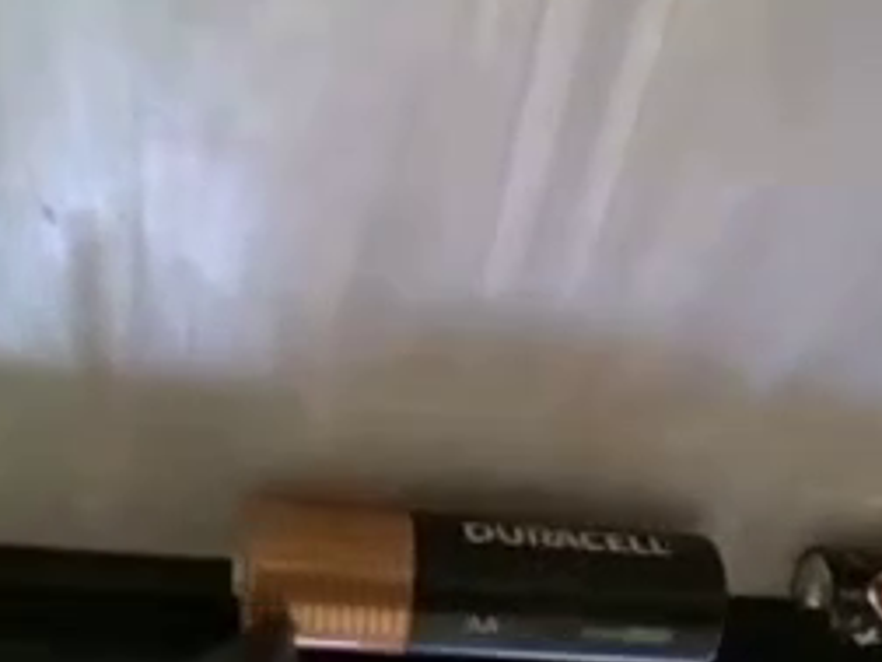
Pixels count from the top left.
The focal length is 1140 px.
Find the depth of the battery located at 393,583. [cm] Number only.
10.8

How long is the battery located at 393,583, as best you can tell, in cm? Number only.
4.9

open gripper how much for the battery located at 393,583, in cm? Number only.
1.3

